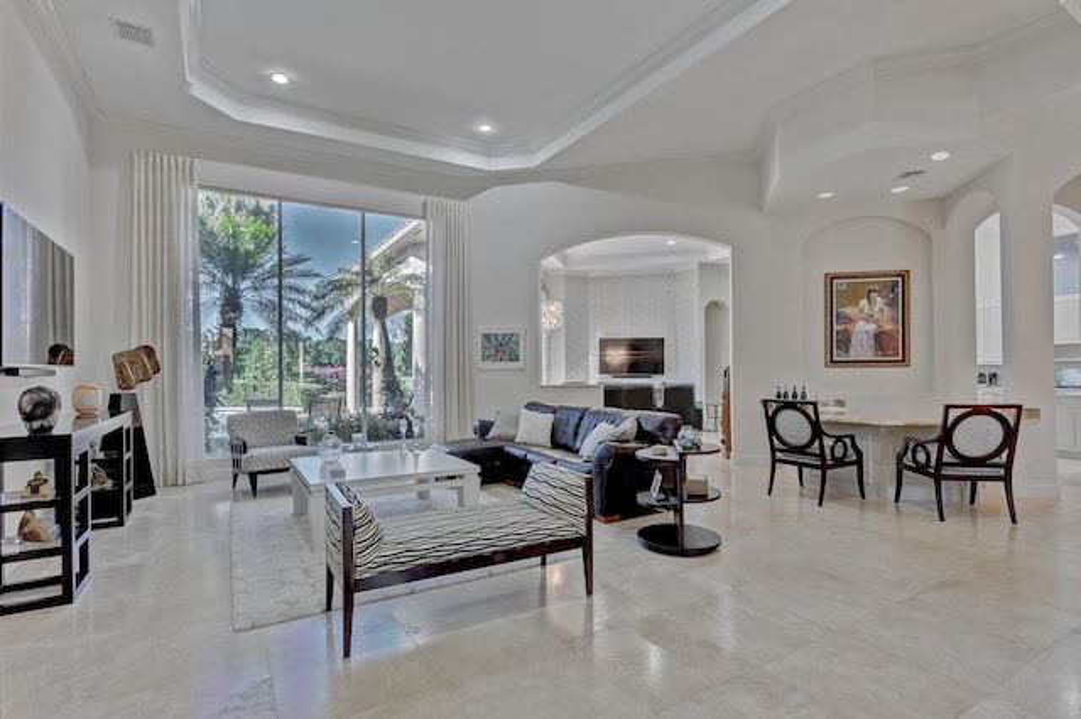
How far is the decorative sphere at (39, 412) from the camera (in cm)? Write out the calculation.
Opposite edges: (39, 385), (39, 434)
Actual size: about 27.2 cm
Size in pixels = 434 - 385 = 49 px
Focal length: about 560 px
Distance = focal length * actual size / size in pixels = 560 * 27.2 / 49 = 310.9 cm
